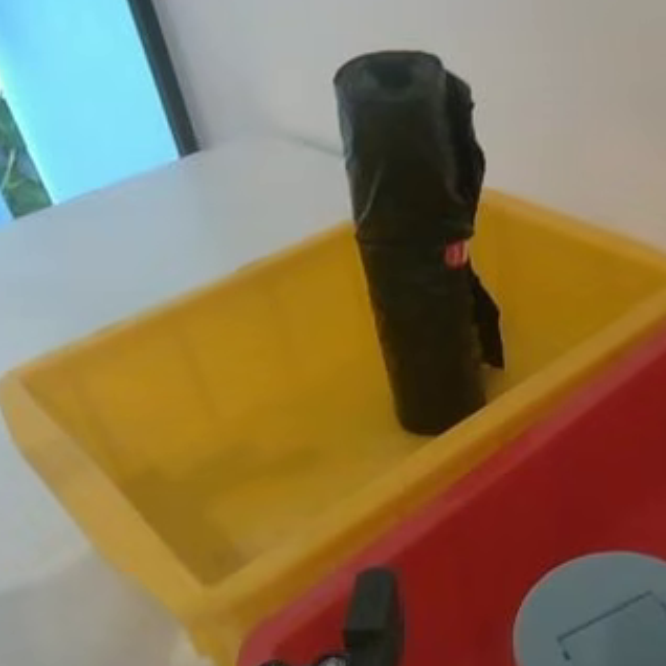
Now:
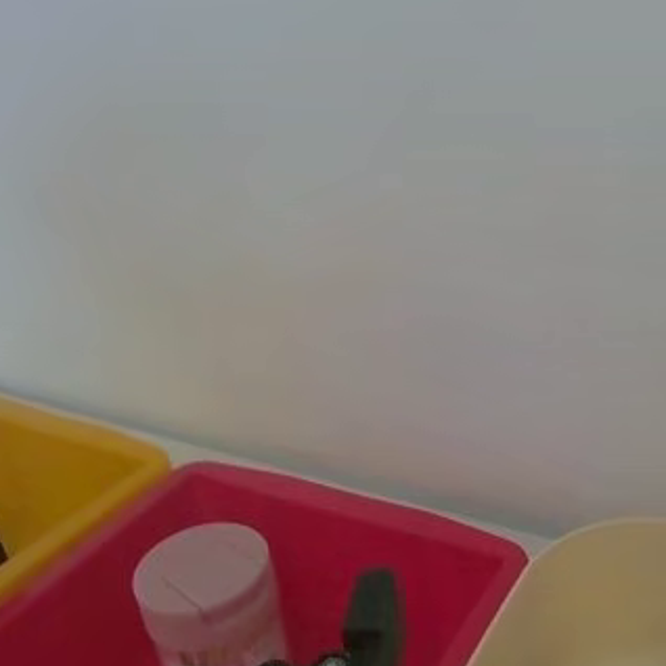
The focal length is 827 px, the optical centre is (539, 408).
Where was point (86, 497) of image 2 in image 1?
[593, 311]
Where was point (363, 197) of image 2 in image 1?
out of view
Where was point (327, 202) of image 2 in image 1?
out of view
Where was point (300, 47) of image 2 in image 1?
out of view
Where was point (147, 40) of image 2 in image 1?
out of view
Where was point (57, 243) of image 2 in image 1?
[566, 40]
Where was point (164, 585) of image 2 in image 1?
out of view
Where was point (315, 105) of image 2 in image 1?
out of view
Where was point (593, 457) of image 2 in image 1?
out of view
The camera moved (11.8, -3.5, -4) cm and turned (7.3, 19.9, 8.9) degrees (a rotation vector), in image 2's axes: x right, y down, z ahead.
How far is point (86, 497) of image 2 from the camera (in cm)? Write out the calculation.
In image 1: (593, 311)
Lens distortion: small
Without the rotation = (593, 311) rotated by (-7.3, -19.9, -8.9) degrees = (293, 431)
Shift in x = 293 - 86 = 207 px
Pixels from centre = 293 - 539 = -246 px
Depth = (focal length * move right - pixels from centre * move ahead) / shift = (827 * 11.8 - (-246) * (-4)) / 207 = (9758.6 - 984) / 207 = 8774.6 / 207 = 42.4 cm
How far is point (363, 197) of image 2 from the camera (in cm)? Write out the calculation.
In image 1: out of view, so can't triangulate
Depth ~ 39.5 cm
